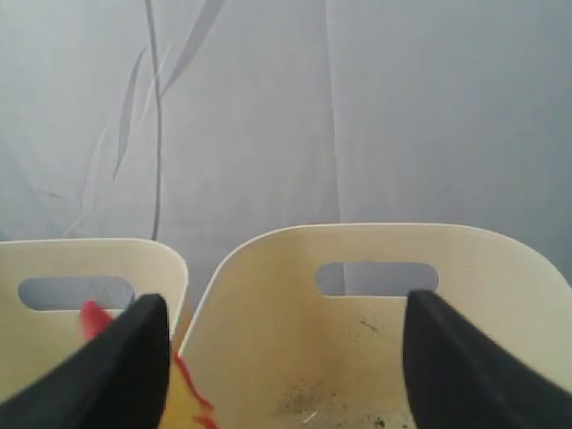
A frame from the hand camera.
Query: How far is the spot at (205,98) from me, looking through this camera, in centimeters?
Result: 45.8 centimeters.
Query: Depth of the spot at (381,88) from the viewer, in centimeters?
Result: 42.3 centimeters, roughly.
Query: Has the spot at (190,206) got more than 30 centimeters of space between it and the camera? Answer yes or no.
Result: yes
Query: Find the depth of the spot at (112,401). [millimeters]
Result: Depth: 86 millimeters.
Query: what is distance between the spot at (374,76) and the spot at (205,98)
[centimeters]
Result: Around 14.5 centimeters, point to point.
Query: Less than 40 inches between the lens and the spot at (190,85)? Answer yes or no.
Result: yes
